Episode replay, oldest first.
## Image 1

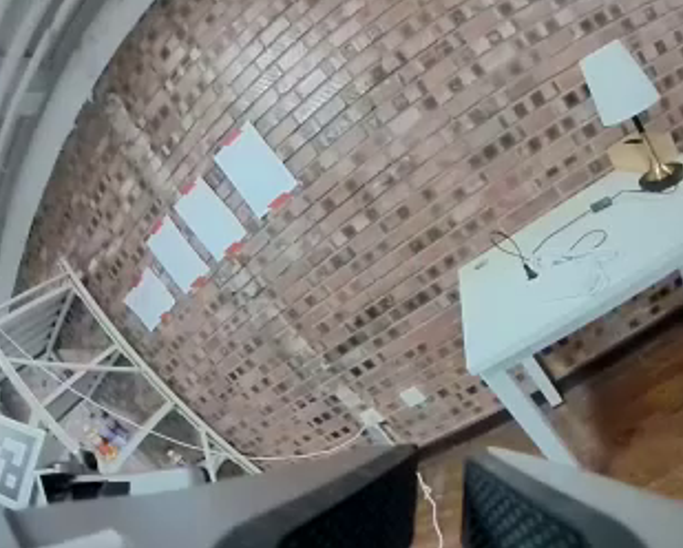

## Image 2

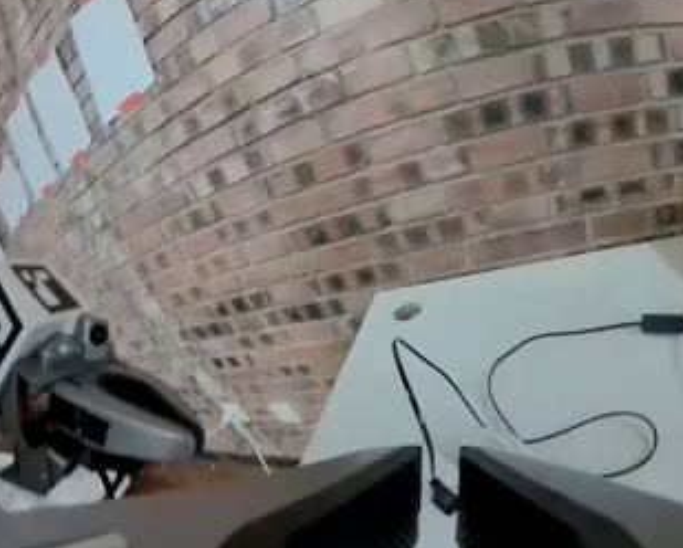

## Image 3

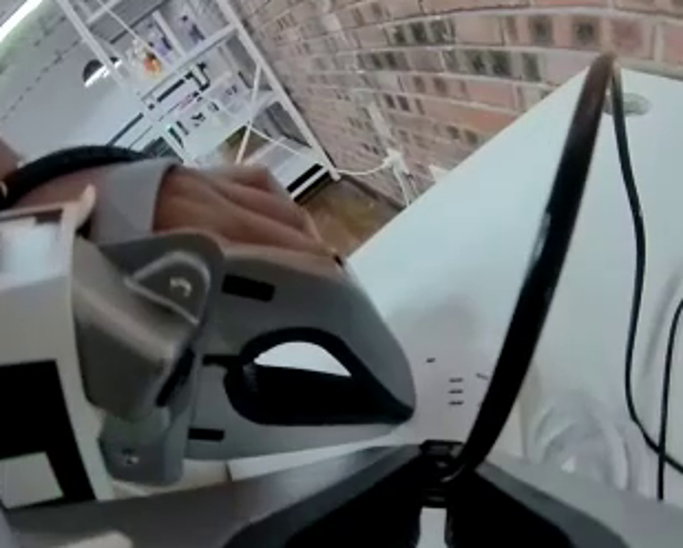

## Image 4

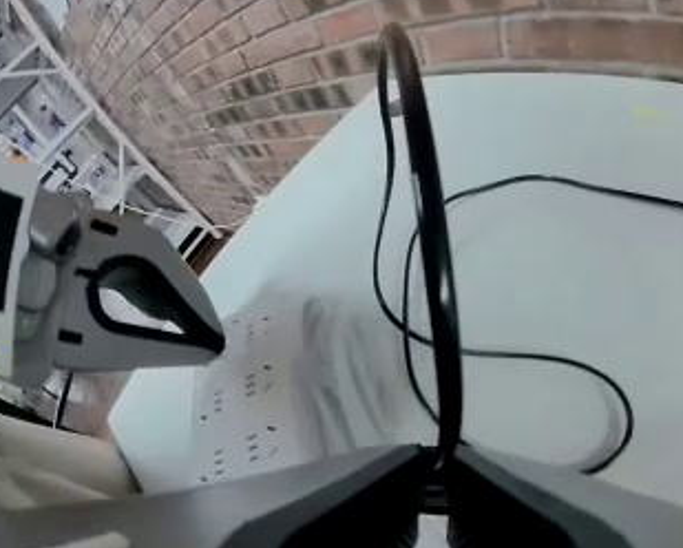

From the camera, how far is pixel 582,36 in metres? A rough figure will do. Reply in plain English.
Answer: Pixel 582,36 lies at roughly 0.3 metres from the camera.
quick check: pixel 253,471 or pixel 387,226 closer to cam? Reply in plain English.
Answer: Weighing pixel 253,471 against pixel 387,226 for camera distance, the nearer is pixel 253,471.
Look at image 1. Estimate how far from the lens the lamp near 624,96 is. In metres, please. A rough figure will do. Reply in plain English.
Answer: The z-distance from the camera to the lamp near 624,96 is 0.5 metres.
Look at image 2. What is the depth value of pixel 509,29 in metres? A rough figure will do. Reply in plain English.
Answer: From the look of it, pixel 509,29 is 0.4 metres from the camera.
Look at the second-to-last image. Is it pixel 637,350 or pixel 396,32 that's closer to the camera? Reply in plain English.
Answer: Comparing pixel 637,350 with pixel 396,32, the nearer to the camera is pixel 637,350.
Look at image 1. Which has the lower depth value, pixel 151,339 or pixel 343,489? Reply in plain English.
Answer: In the comparison between pixel 151,339 and pixel 343,489, the closer to the camera is pixel 343,489.
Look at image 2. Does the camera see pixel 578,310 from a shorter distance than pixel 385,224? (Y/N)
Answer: Y.
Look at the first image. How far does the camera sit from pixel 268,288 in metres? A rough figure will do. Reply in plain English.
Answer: The distance from the camera to pixel 268,288 comes out to 1.4 metres.
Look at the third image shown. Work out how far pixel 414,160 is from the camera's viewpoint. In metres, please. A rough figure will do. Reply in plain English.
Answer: The range from the camera to pixel 414,160 is 1.0 metres.
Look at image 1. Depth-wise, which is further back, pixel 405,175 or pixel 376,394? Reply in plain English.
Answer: Comparing pixel 376,394 and pixel 405,175, the more distant object is pixel 376,394.
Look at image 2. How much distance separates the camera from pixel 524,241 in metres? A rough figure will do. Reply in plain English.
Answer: The range from the camera to pixel 524,241 is 0.6 metres.
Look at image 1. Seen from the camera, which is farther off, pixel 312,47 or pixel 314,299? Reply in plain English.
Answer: Between pixel 312,47 and pixel 314,299, the one lying at greater depth is pixel 314,299.
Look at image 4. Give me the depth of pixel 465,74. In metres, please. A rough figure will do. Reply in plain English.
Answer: Along the camera's viewing axis, pixel 465,74 is 0.4 metres out.
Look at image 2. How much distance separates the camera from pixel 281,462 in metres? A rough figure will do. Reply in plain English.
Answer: Pixel 281,462 lies at roughly 1.3 metres from the camera.
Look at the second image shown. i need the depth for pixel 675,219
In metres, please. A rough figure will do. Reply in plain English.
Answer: Along the camera's viewing axis, pixel 675,219 is 0.4 metres out.
